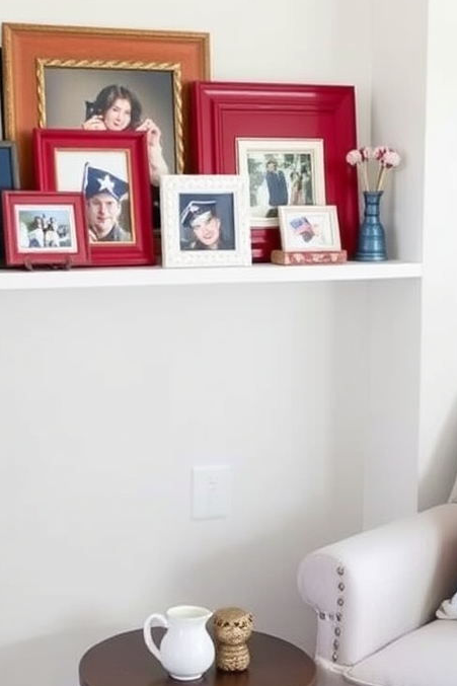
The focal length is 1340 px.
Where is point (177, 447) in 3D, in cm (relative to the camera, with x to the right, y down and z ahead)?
(-12, 24, 305)

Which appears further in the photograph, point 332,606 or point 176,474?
point 176,474

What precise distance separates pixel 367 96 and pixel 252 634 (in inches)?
50.2

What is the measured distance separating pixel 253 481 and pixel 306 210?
0.65 meters

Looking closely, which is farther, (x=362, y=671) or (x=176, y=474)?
(x=176, y=474)

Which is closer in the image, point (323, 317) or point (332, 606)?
point (332, 606)

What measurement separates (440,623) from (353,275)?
760mm

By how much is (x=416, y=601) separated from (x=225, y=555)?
0.56 metres

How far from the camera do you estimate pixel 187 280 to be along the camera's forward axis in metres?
2.76

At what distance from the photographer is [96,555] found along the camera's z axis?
9.84 ft

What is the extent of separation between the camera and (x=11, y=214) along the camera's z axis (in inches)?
105

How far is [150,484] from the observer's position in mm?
3033

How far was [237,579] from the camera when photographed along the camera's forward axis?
3153 mm

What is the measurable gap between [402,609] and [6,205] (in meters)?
1.13

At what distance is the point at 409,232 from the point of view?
305 centimetres

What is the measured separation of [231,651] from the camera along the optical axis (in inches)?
103

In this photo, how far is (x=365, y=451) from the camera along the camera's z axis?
128 inches

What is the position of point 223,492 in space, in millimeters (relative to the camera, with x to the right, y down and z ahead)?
(-12, 348, 3105)

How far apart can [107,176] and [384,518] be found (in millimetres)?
1068

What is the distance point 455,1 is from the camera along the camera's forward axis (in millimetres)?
2972

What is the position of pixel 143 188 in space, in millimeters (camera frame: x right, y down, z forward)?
(-180, -326, 2846)
